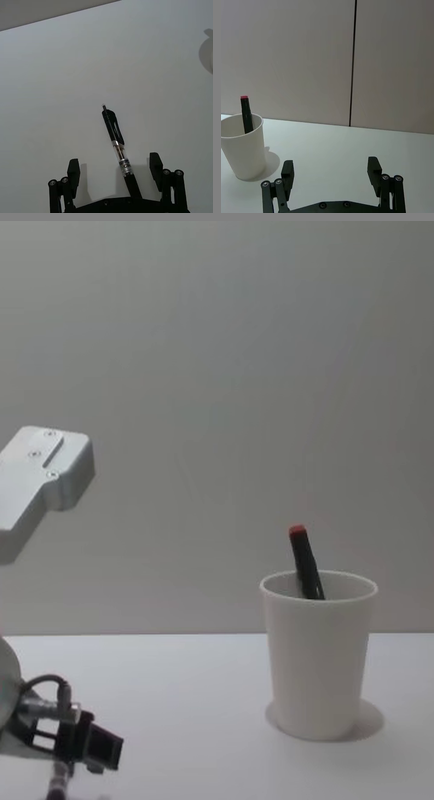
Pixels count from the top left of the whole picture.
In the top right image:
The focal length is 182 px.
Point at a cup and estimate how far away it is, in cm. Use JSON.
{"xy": [241, 145], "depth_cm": 31.7}
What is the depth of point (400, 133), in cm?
51.8
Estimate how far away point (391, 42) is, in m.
0.42
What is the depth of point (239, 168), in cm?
34.8
